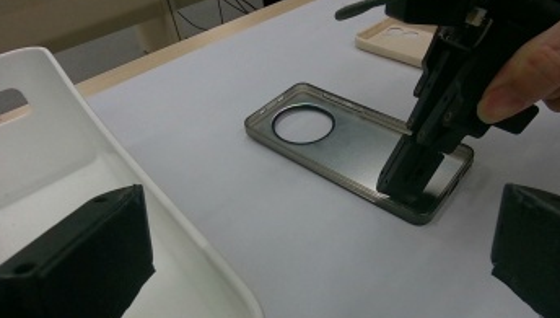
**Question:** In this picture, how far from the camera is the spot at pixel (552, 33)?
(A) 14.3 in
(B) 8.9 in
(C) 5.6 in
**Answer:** (C)

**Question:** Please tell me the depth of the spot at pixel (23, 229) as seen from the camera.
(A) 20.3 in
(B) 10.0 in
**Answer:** (B)

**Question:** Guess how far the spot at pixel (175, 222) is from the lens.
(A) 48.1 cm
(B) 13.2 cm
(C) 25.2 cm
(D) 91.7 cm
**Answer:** (B)

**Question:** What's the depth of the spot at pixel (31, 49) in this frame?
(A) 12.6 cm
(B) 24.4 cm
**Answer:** (B)

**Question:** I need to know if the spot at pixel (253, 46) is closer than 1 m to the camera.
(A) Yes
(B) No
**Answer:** (A)

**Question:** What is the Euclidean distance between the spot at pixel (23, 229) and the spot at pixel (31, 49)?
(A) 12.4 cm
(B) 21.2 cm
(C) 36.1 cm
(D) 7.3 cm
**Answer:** (A)

